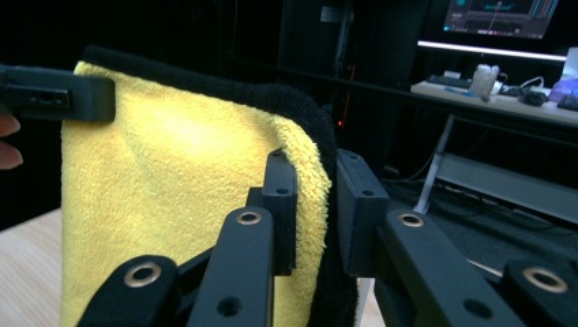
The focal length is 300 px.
(1) Tell me how far into the scene the point at (82, 173) sits, measured from the camera. Measure in centimeters. Leave out the unit.
Solution: 16.4
(2) distance from camera to the point at (85, 67) in centimeters? Leave out the unit.
Solution: 15.7
(3) Not the pixel distance, the real one: how far is the point at (351, 147) from the point at (277, 222) in centimeters? Leave out the unit.
Solution: 194.4
(4) The point at (277, 222) closer than 10 cm to the lens? (yes/no)
Solution: yes
(5) Depth of the point at (351, 147) from the viewer in centimeters? Leave out the unit.
Solution: 196.9
(6) Give the depth of the point at (131, 78) relative to the camera. Measure in centimeters. Leave out the unit.
Solution: 15.4
(7) Give me the depth of the point at (547, 34). Measure in centimeters. Leave out the unit.
Solution: 118.1
